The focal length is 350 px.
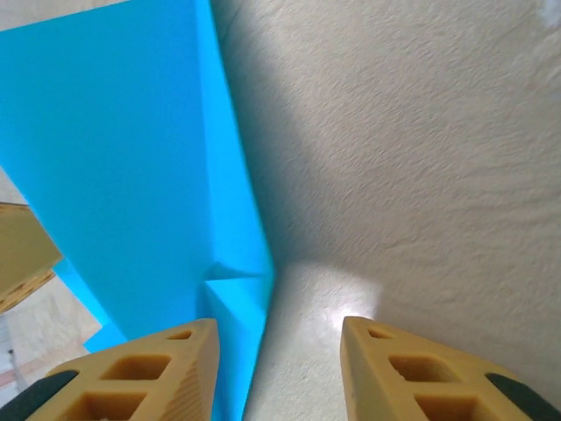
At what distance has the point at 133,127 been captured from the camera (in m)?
0.118

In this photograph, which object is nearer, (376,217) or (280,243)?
(376,217)

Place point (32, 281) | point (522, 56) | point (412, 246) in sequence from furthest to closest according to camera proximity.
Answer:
point (32, 281) > point (412, 246) > point (522, 56)

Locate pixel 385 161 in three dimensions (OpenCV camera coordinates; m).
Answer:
(0.027, -0.012, 0.086)

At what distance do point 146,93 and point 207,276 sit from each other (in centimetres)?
7.1

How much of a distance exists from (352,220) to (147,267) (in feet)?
0.265

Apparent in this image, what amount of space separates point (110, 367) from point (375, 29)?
9.3 centimetres

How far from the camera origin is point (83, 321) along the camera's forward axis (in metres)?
0.284

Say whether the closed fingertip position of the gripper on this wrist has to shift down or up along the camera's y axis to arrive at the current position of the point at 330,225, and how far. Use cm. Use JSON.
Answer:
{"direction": "up", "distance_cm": 2.9}

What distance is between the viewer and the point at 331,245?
0.335 feet

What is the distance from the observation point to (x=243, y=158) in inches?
4.49

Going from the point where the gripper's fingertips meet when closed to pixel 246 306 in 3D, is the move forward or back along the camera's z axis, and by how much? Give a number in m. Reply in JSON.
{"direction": "forward", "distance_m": 0.030}

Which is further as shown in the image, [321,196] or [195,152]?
[195,152]

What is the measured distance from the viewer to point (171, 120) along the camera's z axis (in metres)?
0.119

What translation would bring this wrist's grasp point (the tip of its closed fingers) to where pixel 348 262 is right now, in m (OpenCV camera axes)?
(0.019, -0.018, 0.006)

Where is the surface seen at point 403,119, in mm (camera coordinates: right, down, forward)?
(30, -21, 81)

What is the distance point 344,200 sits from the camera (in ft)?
0.316

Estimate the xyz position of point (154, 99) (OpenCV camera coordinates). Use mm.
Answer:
(-42, -37, 117)

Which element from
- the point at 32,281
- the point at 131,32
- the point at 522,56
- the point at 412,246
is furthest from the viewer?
the point at 32,281

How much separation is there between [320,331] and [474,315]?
0.048 m

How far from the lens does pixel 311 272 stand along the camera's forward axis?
0.109m

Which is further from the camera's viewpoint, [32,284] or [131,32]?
[32,284]

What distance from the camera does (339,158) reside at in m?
0.095

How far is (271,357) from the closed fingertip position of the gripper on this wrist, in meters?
0.044

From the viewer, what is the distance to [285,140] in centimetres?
10.6

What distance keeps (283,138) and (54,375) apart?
0.263 feet

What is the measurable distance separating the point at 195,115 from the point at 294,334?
8.4cm
